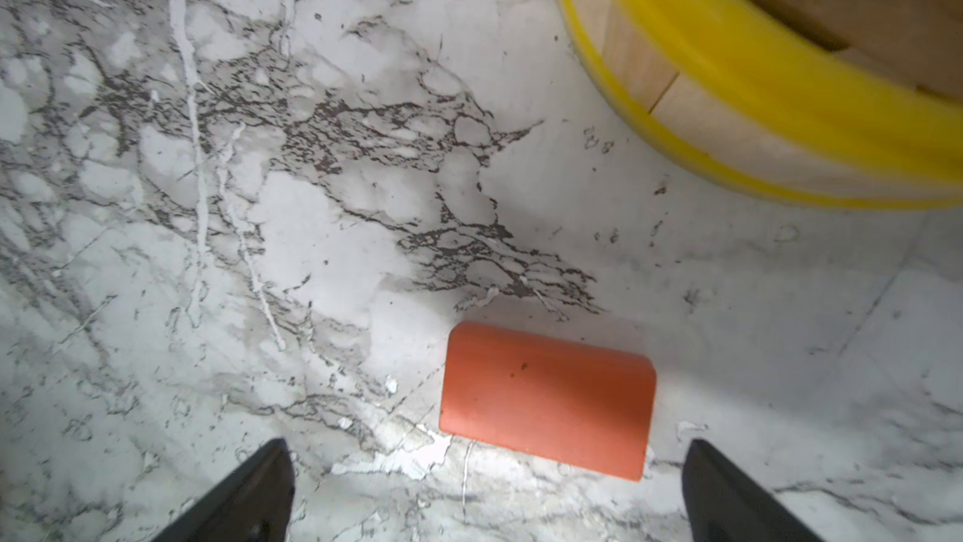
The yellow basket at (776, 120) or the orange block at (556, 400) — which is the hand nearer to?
orange block
